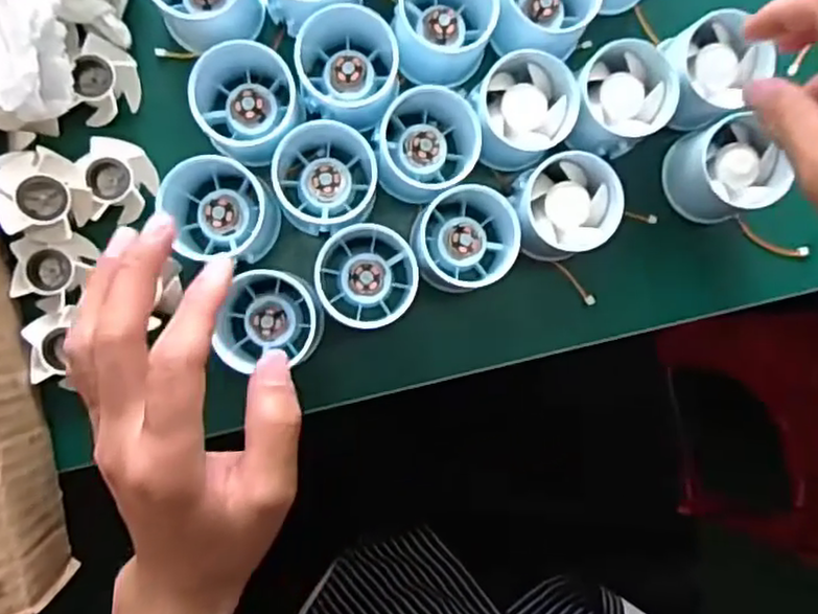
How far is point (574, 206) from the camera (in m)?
0.37
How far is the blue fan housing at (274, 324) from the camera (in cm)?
37.1
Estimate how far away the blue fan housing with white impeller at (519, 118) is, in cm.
38.4
